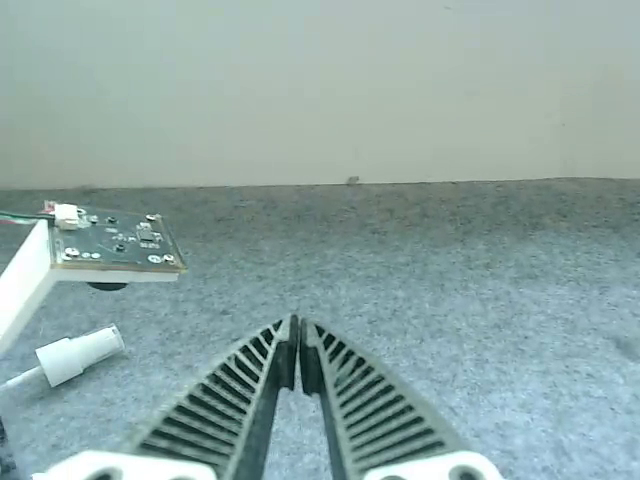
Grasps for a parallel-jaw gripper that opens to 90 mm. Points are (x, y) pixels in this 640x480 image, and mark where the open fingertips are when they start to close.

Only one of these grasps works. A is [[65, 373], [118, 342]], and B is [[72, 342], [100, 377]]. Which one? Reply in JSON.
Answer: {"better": "B", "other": "too_narrow"}

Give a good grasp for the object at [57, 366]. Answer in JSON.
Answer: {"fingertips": [[19, 386], [149, 335]]}

